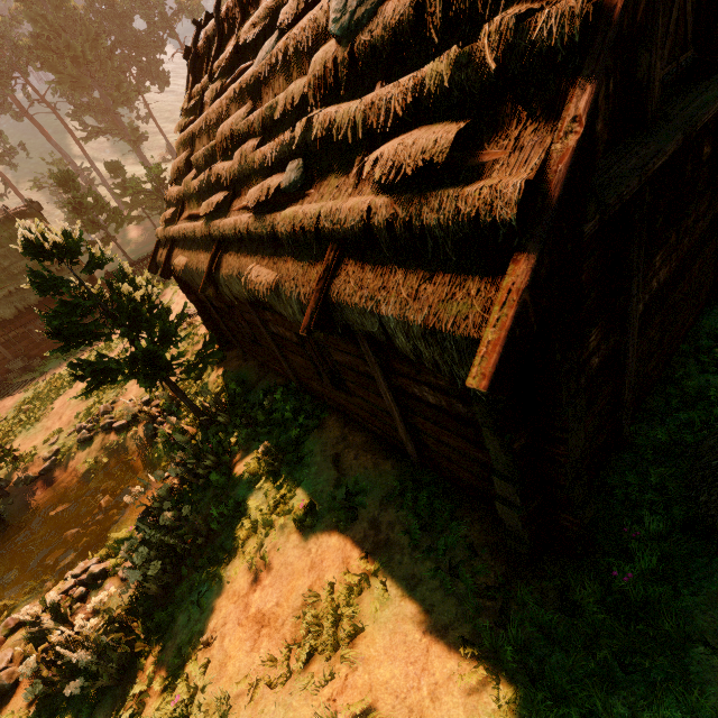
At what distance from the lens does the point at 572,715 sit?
297 centimetres

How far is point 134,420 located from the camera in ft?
43.3

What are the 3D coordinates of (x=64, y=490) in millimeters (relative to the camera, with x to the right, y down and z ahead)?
(-9998, 4475, 12188)

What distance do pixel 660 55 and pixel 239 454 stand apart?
9502mm

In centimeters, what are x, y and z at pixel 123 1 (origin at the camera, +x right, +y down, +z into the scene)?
(-3022, -4594, 4616)

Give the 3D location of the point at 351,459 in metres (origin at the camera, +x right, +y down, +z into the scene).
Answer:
(-0.13, 1.86, 6.64)

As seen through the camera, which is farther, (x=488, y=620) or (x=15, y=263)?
(x=15, y=263)

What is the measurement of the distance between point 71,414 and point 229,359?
821cm

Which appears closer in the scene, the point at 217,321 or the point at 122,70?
the point at 217,321

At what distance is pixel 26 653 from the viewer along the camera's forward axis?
6051 millimetres

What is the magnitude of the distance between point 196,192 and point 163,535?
300 inches

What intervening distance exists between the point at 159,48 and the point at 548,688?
6968cm

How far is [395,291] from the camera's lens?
3.06 meters

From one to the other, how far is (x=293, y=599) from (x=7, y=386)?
79.9 feet

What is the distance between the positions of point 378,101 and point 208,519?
27.2ft

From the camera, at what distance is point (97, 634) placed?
5.85 metres

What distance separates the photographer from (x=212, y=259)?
6738mm

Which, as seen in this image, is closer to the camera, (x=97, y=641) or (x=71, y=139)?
(x=97, y=641)

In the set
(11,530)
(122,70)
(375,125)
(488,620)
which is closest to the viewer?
(375,125)

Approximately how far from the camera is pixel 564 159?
2123 mm

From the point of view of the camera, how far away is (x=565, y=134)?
2148 millimetres

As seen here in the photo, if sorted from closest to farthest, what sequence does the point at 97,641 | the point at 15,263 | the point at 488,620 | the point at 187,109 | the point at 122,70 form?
1. the point at 488,620
2. the point at 97,641
3. the point at 187,109
4. the point at 15,263
5. the point at 122,70

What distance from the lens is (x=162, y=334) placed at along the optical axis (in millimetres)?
8367
